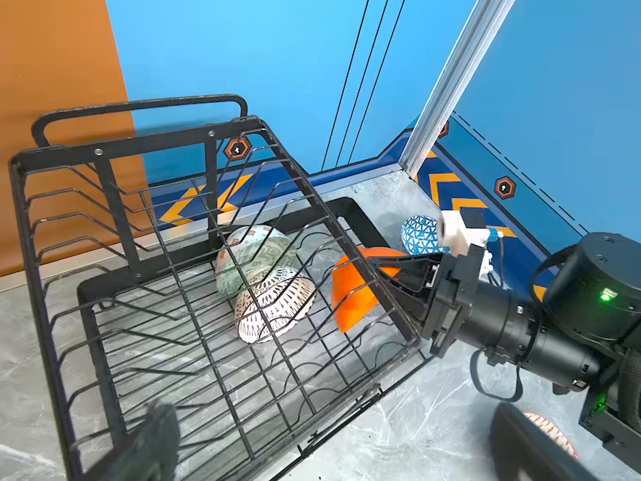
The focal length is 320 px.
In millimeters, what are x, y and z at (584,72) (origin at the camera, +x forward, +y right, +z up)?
(488, 422, 250)

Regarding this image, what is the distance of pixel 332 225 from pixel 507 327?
168 millimetres

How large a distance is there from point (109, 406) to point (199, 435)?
10.1 cm

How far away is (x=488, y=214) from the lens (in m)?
0.70

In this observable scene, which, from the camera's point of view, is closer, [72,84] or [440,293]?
[440,293]

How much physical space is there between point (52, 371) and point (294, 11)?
0.42 metres

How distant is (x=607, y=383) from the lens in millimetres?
225

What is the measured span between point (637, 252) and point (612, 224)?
1.334 ft

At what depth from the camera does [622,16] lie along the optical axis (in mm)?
436

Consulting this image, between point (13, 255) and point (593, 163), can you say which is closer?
point (13, 255)

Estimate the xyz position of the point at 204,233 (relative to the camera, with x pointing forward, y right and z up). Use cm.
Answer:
(55.2, -19.4, 1.2)

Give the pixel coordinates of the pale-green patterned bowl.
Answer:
[256,252]

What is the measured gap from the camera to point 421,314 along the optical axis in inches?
11.16

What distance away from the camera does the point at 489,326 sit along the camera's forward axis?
26.6 cm

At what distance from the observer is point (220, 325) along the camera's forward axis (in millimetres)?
456

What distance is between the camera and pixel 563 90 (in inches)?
20.42

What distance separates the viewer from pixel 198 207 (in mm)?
568

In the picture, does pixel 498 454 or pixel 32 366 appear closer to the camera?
pixel 498 454
